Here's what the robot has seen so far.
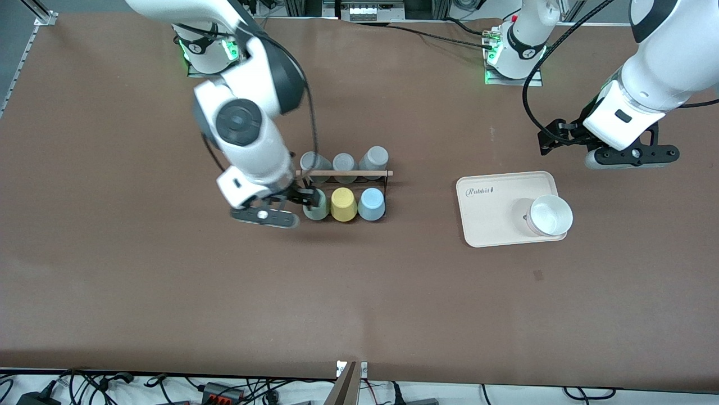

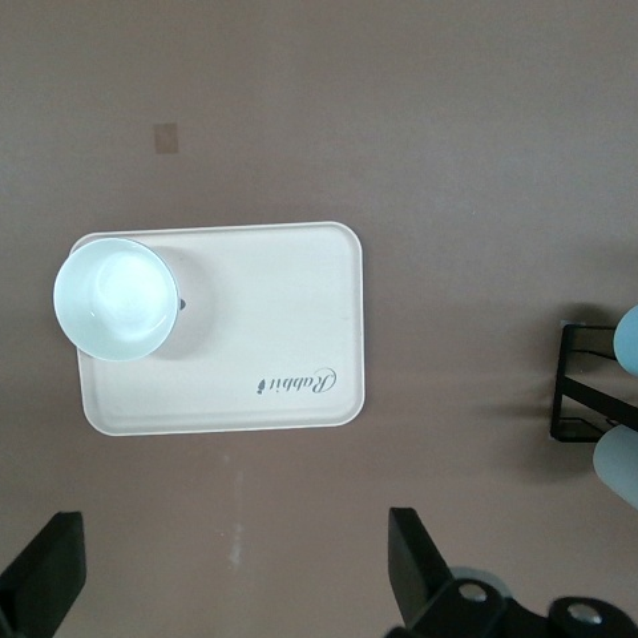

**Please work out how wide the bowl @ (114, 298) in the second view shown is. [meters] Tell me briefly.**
About 0.119 metres, judging by the image.

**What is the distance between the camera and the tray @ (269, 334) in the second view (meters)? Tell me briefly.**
0.559 metres.

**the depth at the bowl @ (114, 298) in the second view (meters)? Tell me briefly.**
Somewhere near 0.538 metres.

